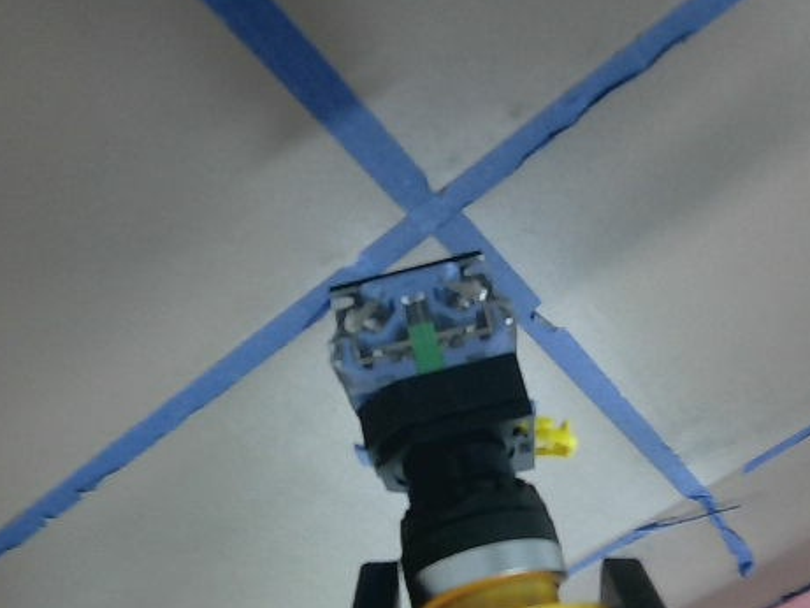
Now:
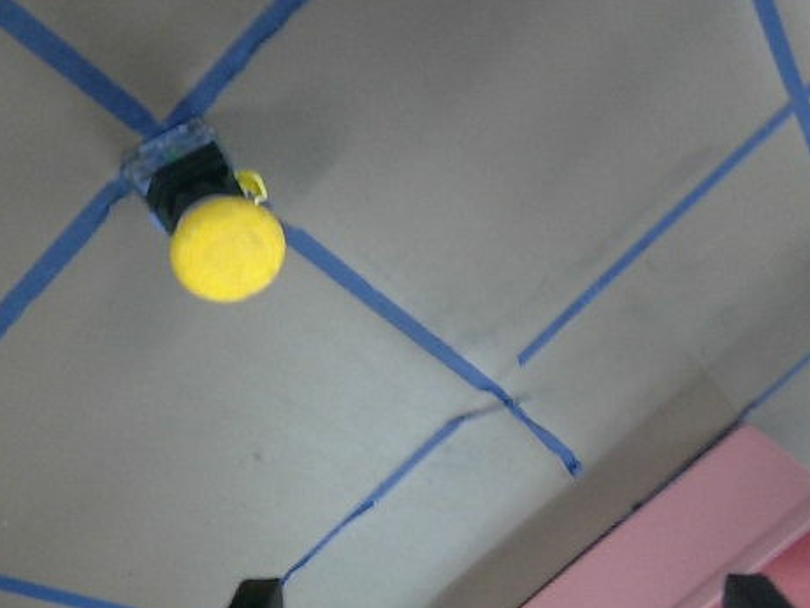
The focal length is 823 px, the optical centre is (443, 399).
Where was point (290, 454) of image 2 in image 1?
hidden
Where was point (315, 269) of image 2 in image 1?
[563, 377]
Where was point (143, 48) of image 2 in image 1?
[451, 94]
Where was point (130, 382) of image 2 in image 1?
[296, 496]
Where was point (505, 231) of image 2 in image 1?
[801, 338]
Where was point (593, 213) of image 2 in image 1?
out of view
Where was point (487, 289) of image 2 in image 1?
[749, 399]
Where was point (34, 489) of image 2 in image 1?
[146, 602]
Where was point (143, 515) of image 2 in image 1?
out of view
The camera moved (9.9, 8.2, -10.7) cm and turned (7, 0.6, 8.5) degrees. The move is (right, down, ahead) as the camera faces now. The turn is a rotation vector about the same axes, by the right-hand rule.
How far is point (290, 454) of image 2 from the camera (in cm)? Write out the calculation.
Match in image 1: hidden, so can't triangulate
Depth by eye ≈ 45.4 cm
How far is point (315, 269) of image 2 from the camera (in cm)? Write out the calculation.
Match in image 1: (563, 377)
Lens distortion: small
Without the rotation = (563, 377) rotated by (-7, -0.6, -8.5) degrees = (557, 460)
Shift in x = 557 − 315 = 242 px
Pixels from centre = 557 − 443 = 114 px
Depth = (focal length × move right − pixels from centre × move ahead) ÷ shift = (823 × 9.9 − 114 × (-10.7)) ÷ 242 = (8147.7 − (-1219.8)) ÷ 242 = 9367.5 ÷ 242 = 38.7 cm
